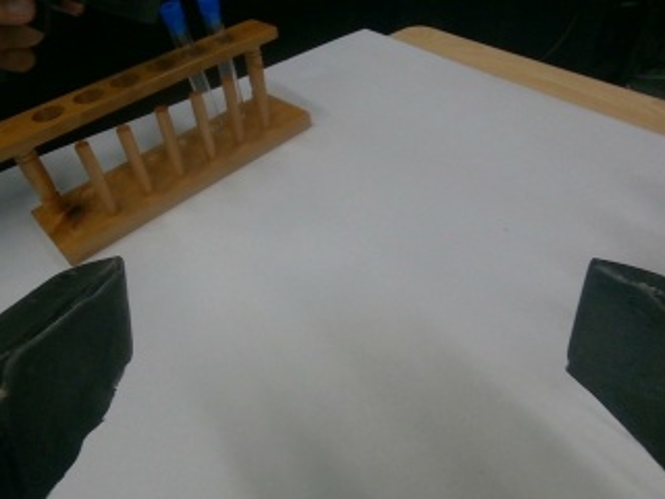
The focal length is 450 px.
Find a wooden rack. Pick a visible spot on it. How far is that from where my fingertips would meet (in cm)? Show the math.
Where the fingertips would meet: at (338, 275), depth ≈ 11.2 cm
Wooden rack: at (90, 215), depth ≈ 34.0 cm
Ahead = object depth − fingertip depth = 34.0 − 11.2 = 22.8 cm
Right of the fingertips ≈ -16.9 cm
Down from the fingertips ≈ -3.2 cm
Total distance = √(ahead² + right² + down²) = √(22.8² + (-16.9)² + (-3.2)²) = 28.6 cm
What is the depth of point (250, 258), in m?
0.31
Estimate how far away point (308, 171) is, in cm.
37.7
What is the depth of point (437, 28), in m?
1.48
